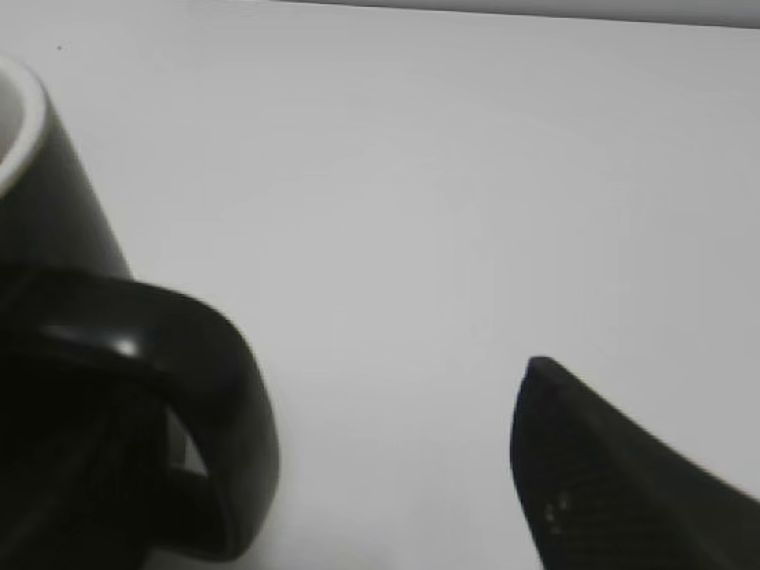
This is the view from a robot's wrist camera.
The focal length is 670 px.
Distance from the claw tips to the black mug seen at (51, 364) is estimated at 5 centimeters.
